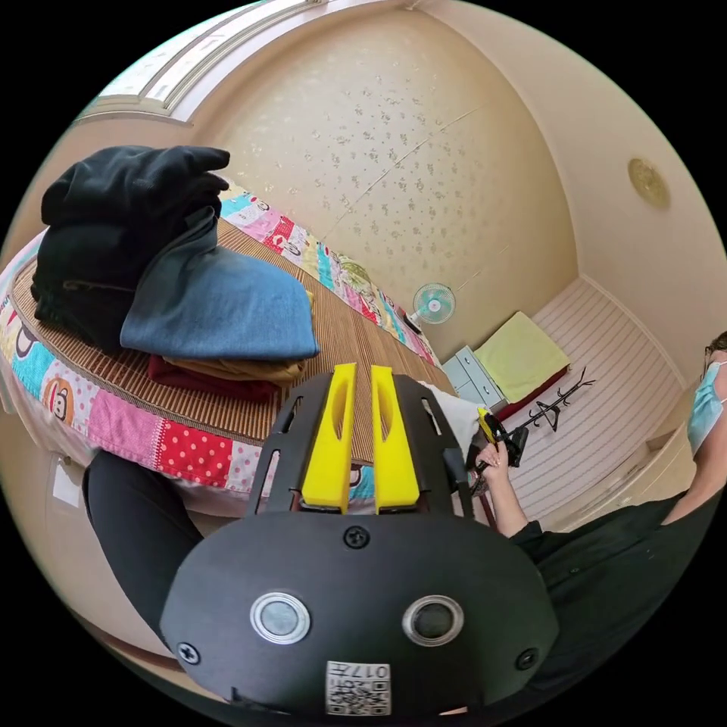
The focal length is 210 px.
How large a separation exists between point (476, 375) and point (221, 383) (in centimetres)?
352.0

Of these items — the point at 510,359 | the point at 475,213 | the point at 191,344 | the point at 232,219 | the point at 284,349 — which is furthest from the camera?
the point at 510,359

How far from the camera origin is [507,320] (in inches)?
131.78

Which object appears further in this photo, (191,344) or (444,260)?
(444,260)

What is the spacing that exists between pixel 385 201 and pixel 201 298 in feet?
7.730

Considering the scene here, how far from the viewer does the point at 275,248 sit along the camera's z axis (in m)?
1.165

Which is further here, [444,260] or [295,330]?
[444,260]

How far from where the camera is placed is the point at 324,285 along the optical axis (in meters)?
1.382

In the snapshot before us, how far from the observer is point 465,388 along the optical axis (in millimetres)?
3313

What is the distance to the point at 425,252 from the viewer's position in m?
2.378

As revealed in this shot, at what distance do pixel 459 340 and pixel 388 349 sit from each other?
2550 mm

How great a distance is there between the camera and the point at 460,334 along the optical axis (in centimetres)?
343.7

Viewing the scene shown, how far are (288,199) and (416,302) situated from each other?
188.3cm

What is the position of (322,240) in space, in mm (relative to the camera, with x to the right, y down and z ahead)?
(-495, -1455, 2113)

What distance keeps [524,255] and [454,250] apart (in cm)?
128.4

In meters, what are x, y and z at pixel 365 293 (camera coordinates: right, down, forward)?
(-0.018, -0.750, 2.004)

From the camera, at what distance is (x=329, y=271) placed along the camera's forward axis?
5.498 feet

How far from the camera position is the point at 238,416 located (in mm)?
461

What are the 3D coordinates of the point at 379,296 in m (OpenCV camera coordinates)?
(0.136, -0.862, 2.400)

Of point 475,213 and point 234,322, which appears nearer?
point 234,322

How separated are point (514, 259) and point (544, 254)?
68.0cm

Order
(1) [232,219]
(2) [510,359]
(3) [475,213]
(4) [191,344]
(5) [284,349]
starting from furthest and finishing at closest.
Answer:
(2) [510,359] → (3) [475,213] → (1) [232,219] → (5) [284,349] → (4) [191,344]

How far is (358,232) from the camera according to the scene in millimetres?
2115
